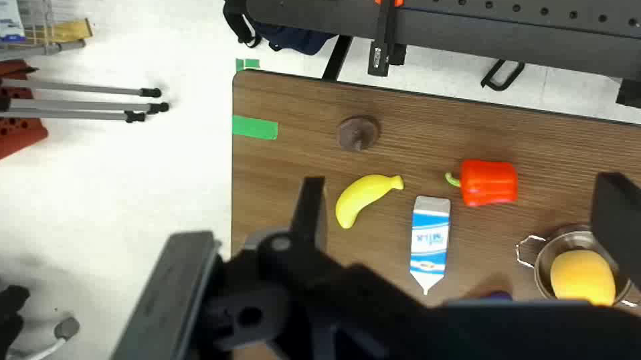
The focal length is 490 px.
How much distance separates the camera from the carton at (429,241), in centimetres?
Approximately 54.5cm

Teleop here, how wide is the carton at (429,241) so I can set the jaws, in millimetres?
Approximately 42mm

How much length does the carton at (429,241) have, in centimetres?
Approximately 11.3cm

